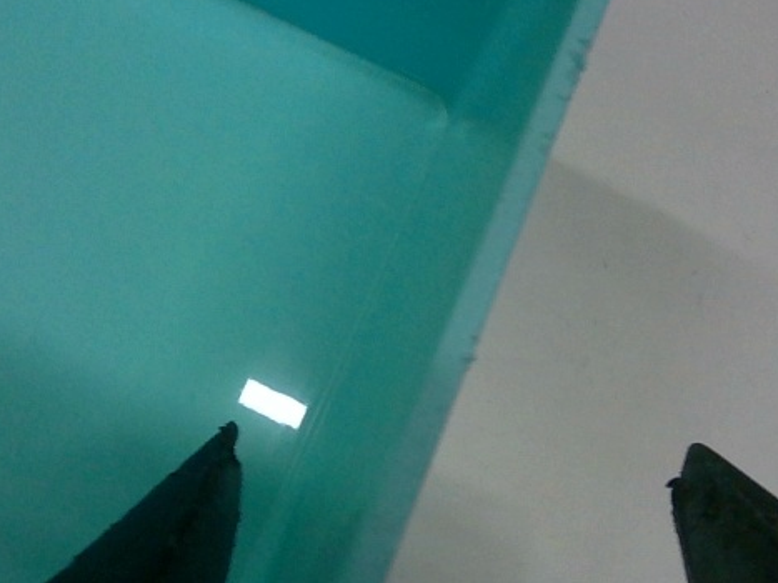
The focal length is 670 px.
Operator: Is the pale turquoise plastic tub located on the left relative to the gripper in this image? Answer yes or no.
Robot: yes
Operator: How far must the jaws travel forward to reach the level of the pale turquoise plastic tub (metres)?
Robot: 0.09 meters.
